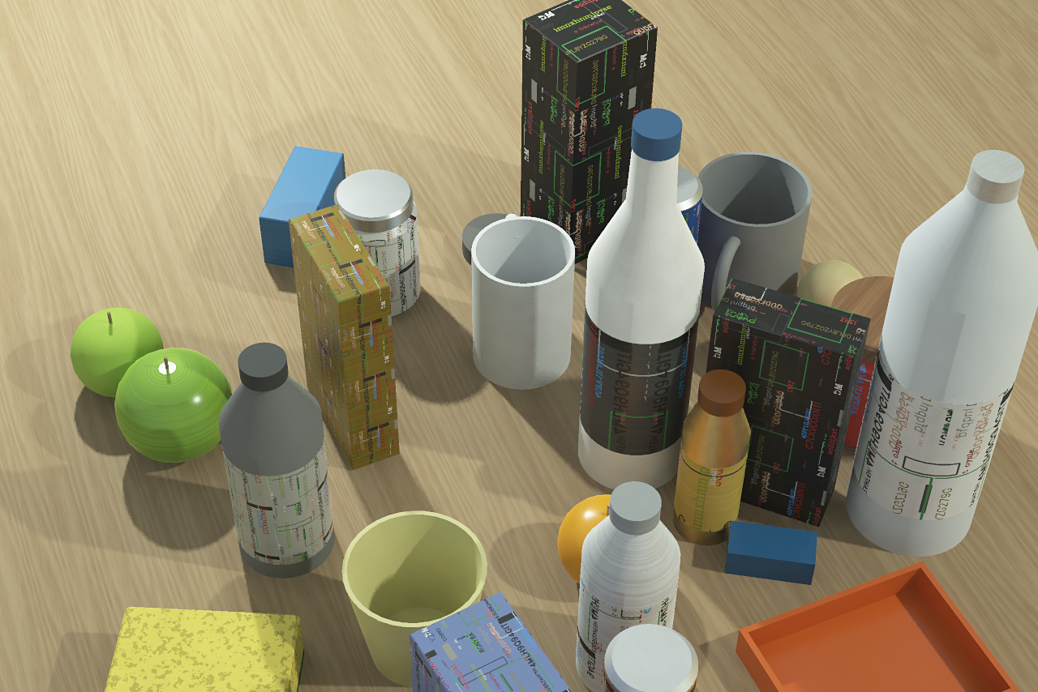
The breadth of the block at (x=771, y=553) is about 4 cm.
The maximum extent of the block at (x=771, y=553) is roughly 6 cm.
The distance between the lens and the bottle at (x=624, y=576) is 104 cm.
